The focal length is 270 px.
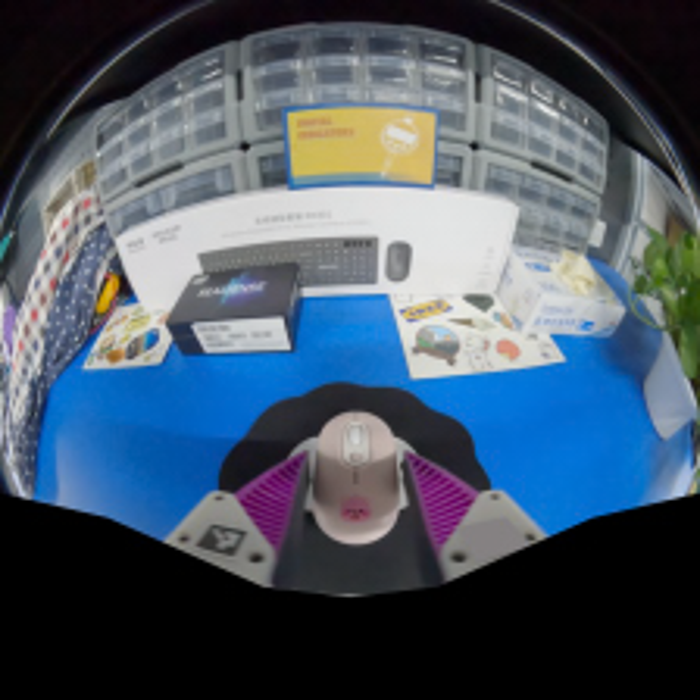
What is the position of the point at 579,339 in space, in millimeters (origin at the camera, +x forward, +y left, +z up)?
(289, -332, 15)

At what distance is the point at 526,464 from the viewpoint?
18.7 centimetres

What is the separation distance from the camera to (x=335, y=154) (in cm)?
21.7

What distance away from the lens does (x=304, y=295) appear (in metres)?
0.344

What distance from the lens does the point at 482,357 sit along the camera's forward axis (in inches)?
10.68

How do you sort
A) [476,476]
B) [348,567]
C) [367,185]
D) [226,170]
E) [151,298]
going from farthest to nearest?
[151,298] → [226,170] → [367,185] → [476,476] → [348,567]

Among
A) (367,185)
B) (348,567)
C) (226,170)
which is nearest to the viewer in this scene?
(348,567)

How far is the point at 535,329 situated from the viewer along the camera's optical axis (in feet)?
0.947

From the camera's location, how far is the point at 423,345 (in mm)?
286

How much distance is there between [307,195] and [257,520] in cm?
27.8

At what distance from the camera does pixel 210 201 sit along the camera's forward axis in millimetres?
273

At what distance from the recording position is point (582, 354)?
0.270m

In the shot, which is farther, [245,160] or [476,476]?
[245,160]

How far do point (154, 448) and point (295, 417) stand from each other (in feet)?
0.500

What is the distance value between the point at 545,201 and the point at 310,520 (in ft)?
1.634

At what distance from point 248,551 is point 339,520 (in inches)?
3.10

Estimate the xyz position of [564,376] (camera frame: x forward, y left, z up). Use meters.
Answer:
(0.249, -0.253, -0.033)

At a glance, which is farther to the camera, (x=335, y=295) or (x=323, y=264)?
(x=335, y=295)

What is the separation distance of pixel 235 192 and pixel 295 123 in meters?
0.139

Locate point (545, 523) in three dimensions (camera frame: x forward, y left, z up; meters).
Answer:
(0.145, -0.164, -0.147)

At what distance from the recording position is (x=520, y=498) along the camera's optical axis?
0.167 metres

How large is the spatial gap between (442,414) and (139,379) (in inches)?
13.59

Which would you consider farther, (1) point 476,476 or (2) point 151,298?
(2) point 151,298
